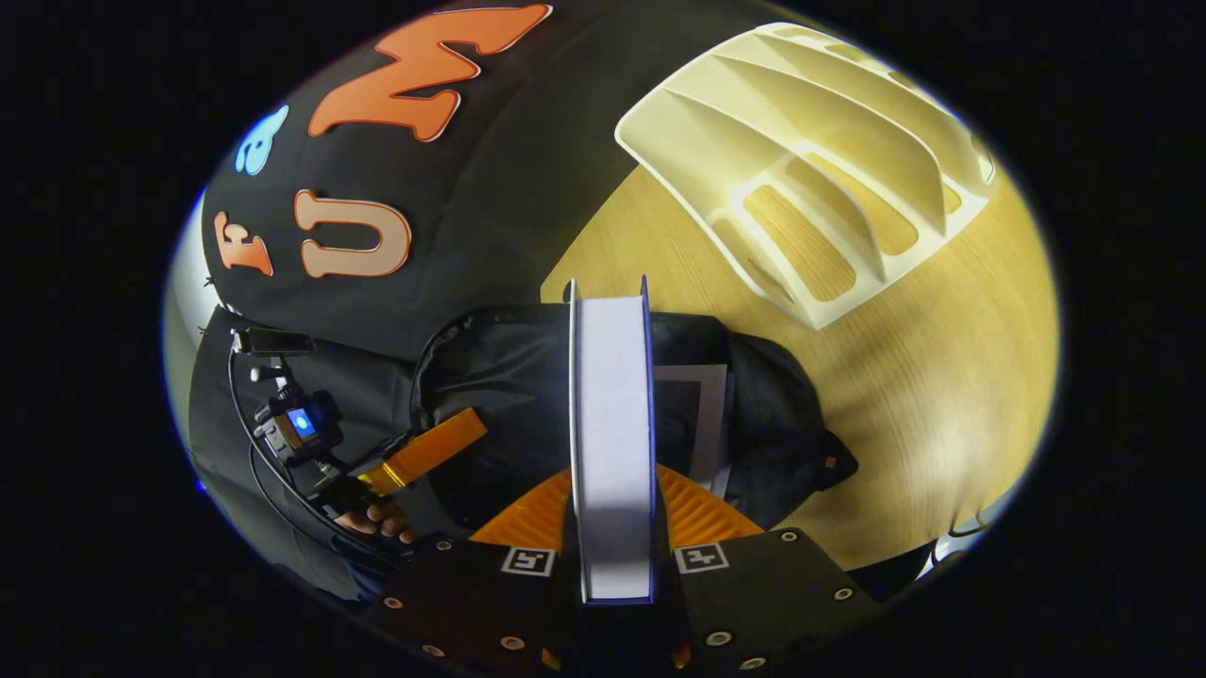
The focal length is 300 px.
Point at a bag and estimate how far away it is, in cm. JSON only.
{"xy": [509, 395], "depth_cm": 20.5}
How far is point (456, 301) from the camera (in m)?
0.634
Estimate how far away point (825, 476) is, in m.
0.182
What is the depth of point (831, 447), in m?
0.189
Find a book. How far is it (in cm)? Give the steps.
Pixel: (612, 424)
Edge pixels: (570, 442), (655, 441)
Span in pixels = √((655 − 570)² + (442 − 441)²) = 85 px
Actual span ≈ 3.4 cm
Depth = focal length × actual span ÷ span in pixels = 300 × 3.4 ÷ 85 = 12.0 cm
